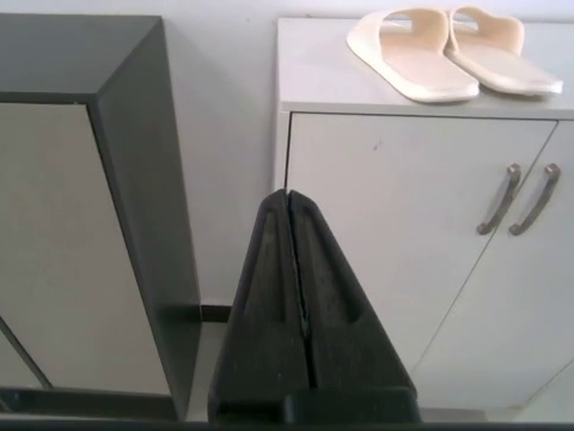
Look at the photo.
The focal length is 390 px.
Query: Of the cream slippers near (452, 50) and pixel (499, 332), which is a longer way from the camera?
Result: pixel (499, 332)
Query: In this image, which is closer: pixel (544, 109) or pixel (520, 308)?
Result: pixel (544, 109)
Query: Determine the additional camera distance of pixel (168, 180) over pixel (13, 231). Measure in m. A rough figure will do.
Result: 0.15 m
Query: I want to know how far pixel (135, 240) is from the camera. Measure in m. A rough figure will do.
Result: 0.47 m
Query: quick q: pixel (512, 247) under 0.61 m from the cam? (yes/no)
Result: yes
